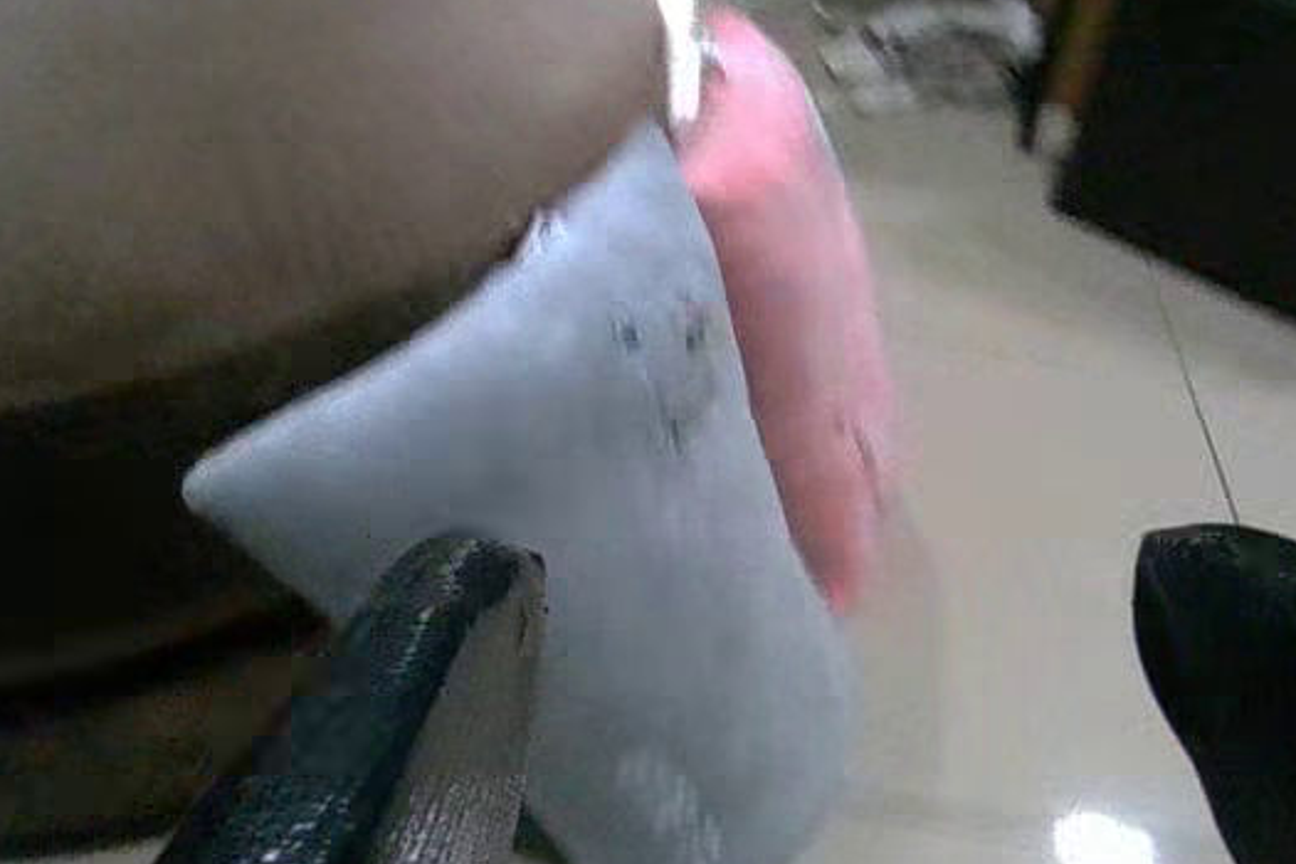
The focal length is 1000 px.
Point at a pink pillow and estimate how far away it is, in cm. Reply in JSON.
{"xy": [761, 171], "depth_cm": 54.2}
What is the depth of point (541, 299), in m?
0.385
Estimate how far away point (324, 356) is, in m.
0.401
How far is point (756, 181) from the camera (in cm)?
53.8
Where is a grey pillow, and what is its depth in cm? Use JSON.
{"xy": [564, 418], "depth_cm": 38.8}
